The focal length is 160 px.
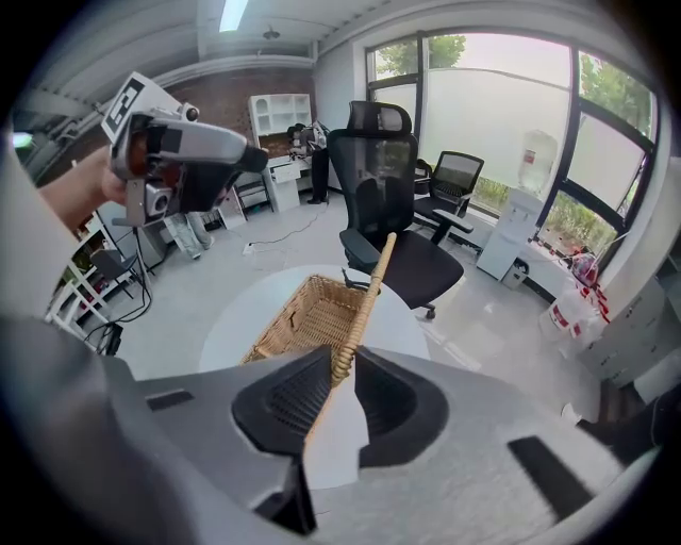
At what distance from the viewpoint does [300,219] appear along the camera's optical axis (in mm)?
2297

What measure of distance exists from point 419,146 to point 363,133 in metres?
1.774

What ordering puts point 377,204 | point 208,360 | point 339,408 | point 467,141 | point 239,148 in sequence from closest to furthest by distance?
point 239,148 → point 339,408 → point 208,360 → point 377,204 → point 467,141

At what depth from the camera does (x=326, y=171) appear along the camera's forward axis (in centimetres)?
246.8

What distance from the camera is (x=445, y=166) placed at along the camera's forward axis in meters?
1.361

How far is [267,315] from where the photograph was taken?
0.364 meters

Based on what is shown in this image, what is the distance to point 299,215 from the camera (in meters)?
2.422

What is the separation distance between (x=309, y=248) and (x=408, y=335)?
5.047 feet

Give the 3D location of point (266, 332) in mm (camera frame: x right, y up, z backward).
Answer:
(-124, -105, -234)

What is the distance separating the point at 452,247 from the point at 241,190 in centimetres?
332.0

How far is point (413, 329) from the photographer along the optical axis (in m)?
0.331

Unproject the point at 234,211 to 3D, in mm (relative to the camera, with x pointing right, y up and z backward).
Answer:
(-1824, 951, -2316)

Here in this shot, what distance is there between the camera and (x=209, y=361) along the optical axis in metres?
0.267

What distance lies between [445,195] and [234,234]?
2830 millimetres

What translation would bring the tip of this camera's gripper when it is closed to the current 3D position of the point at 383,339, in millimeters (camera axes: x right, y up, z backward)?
(93, -100, -216)

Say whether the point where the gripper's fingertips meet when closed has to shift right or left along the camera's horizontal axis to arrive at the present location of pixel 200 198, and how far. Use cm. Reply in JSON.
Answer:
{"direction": "left", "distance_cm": 14.2}

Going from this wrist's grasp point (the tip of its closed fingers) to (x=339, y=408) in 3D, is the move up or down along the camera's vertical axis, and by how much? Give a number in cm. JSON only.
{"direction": "down", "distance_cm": 19.6}

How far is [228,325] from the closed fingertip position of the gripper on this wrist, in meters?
0.370

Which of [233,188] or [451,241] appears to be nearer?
[451,241]

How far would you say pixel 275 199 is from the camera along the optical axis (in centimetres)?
249.3

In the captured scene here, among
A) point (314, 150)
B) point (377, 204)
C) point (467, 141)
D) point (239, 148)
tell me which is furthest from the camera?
point (314, 150)

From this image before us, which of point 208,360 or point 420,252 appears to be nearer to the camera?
point 208,360

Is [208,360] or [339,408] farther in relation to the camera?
[208,360]

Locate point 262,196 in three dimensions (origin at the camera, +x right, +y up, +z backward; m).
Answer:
(-1.611, 1.425, -2.847)

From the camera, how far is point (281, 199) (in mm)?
2523

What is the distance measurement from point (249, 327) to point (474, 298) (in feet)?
5.107

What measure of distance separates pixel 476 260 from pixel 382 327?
177.7 centimetres
